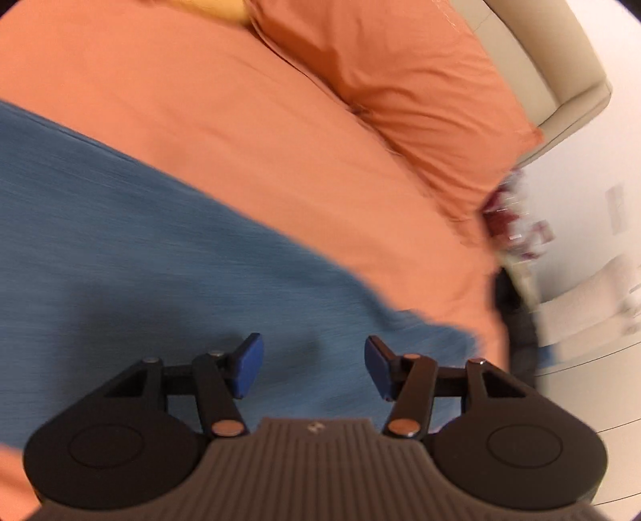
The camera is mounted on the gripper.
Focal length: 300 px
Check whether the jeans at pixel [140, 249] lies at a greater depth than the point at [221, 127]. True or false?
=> false
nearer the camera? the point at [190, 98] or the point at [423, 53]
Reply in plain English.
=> Of the point at [190, 98] and the point at [423, 53], the one in front from the camera's view is the point at [190, 98].
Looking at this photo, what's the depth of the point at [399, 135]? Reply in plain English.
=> From where the picture was taken, the point at [399, 135] is about 44.3 centimeters away.
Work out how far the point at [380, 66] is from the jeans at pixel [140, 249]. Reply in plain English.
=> The point at [380, 66] and the jeans at pixel [140, 249] are 41.3 centimeters apart.
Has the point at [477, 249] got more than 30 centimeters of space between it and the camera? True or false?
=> true
